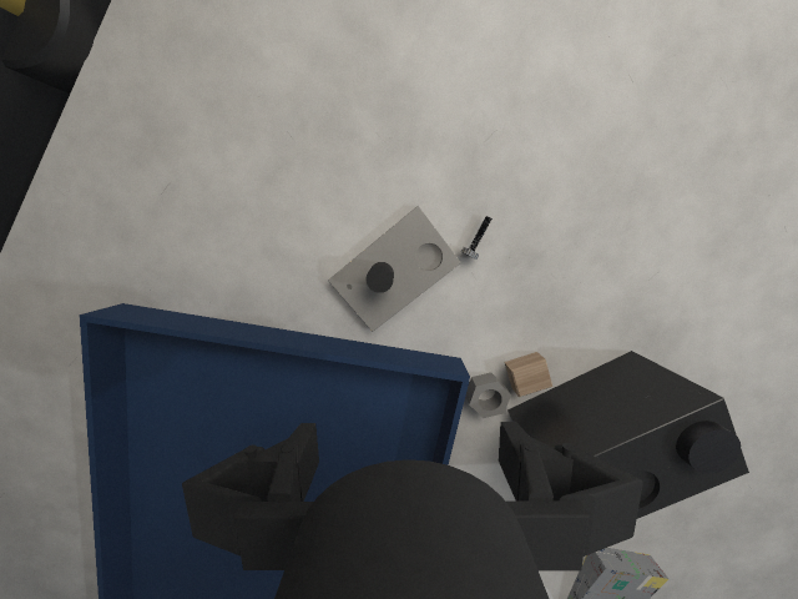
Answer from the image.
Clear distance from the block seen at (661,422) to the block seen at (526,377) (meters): 0.015 meters
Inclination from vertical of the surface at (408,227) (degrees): 90 degrees
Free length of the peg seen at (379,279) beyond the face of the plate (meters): 0.027 meters
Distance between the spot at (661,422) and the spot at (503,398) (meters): 0.103 meters
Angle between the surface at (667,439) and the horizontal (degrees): 0 degrees
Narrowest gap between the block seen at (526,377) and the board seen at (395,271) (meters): 0.098 meters
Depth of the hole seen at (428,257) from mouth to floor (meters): 0.005 meters
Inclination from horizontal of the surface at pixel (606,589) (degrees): 9 degrees
